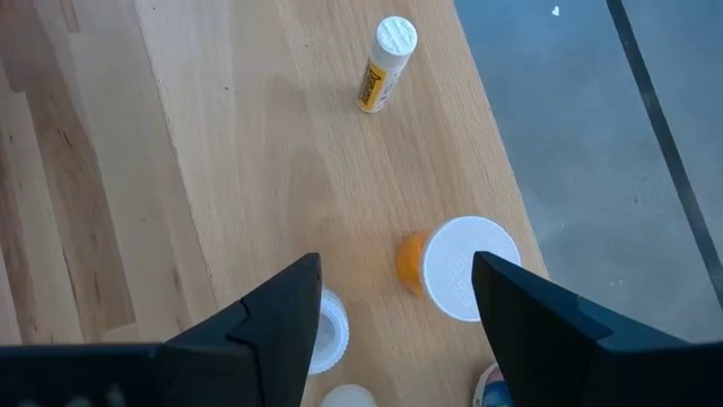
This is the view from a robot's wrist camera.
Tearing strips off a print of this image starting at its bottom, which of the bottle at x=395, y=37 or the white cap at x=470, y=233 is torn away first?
the white cap
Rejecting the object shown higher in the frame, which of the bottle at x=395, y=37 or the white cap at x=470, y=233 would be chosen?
the white cap
